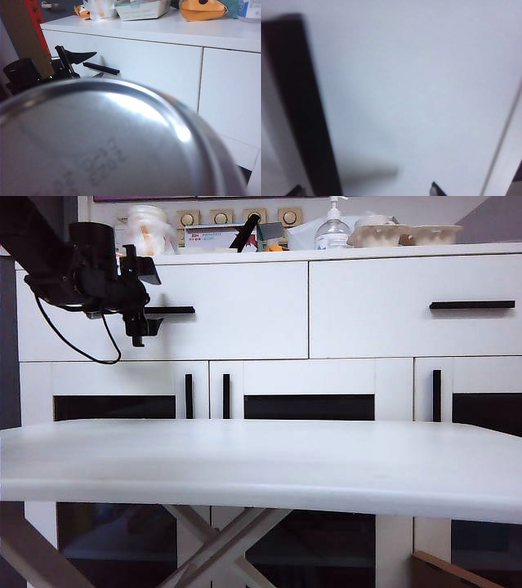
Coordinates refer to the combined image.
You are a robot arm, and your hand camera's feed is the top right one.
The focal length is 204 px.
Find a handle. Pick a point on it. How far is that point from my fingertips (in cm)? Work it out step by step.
Where the fingertips would meet: at (365, 190), depth ≈ 9.5 cm
Handle: at (300, 112), depth ≈ 9.0 cm
Forward = object depth - fingertip depth = 9.0 - 9.5 = -0.5 cm
Right of the fingertips ≈ -2.8 cm
Down from the fingertips ≈ -3.6 cm
Straight-line distance = sqrt(forward^2 + right^2 + down^2) = sqrt((-0.5)^2 + (-2.8)^2 + (-3.6)^2) = 4.6 cm
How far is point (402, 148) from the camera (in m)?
0.111
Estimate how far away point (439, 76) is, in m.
0.093
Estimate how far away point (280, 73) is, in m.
0.080
